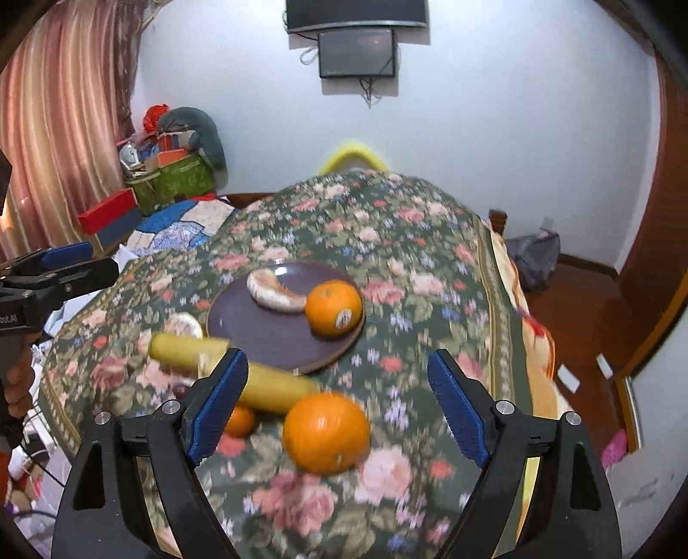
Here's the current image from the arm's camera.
<question>Give an estimate of the distance between the dark purple plate @ x=254, y=331 and point x=134, y=186. Use inches. Roughly is fine. Answer in JSON.</question>
<answer>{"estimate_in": 67}</answer>
<question>As seen in the photo, which lies farther from the camera: the large orange @ x=327, y=432 or the peeled pomelo wedge @ x=275, y=295? Answer in JSON.</question>
<answer>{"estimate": "peeled pomelo wedge"}</answer>
<question>By what amount is the dark purple plate @ x=254, y=331 deeper than the banana @ x=267, y=389? Use inches. Roughly is fine. Answer in JSON.</question>
<answer>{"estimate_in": 4}</answer>
